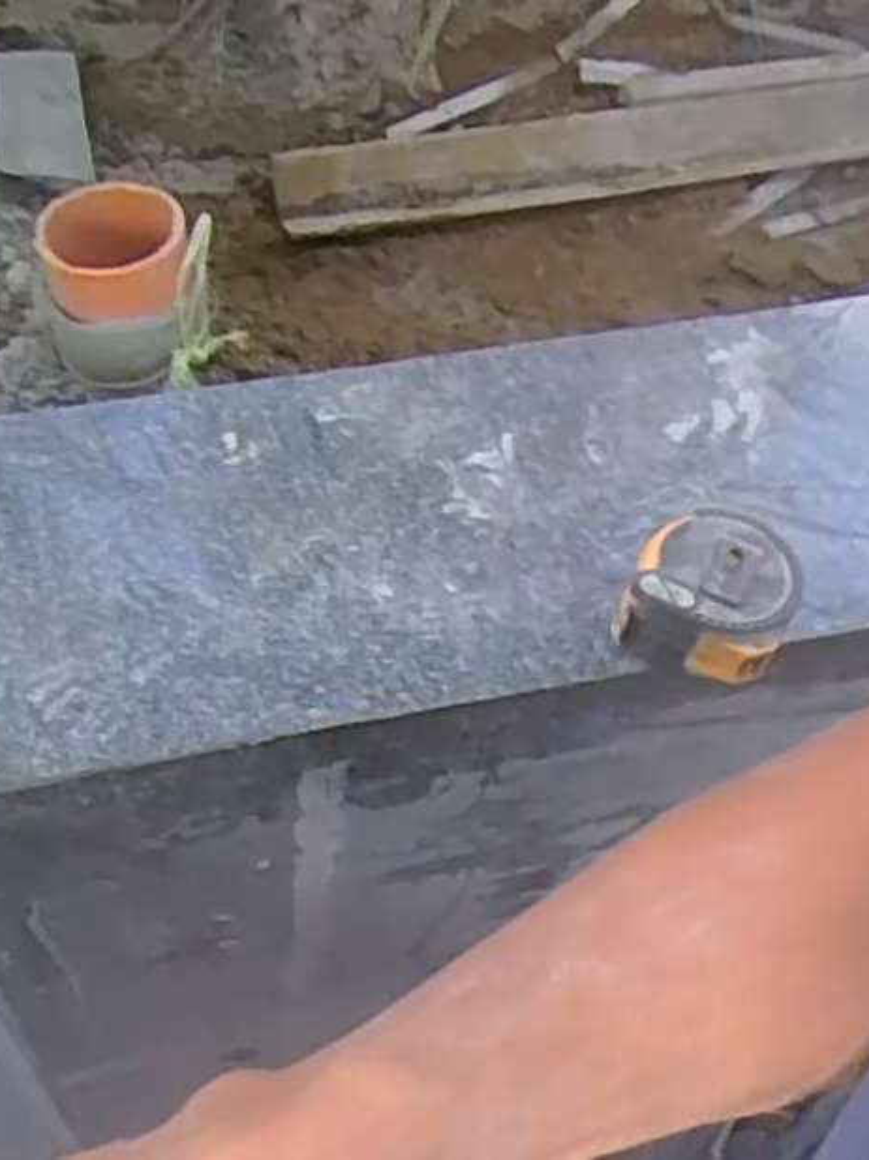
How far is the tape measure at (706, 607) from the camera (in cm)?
53.4
